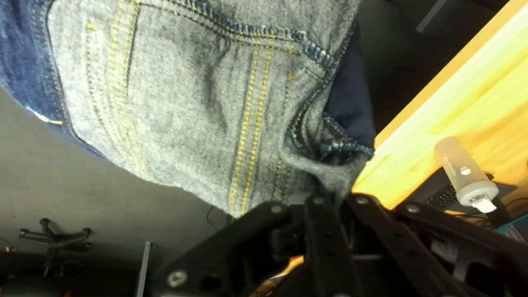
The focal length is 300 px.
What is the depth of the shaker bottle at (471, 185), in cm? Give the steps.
True size ~ 22.4 cm
Edges: (436, 144), (492, 211)
Size in the image = sqrt((492 - 436)**2 + (211 - 144)**2) = 87 px
Depth = focal length * true size / size in the image = 300 * 22.4 / 87 = 77.2 cm
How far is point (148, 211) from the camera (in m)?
2.771
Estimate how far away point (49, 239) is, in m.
2.956
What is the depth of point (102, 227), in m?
2.941
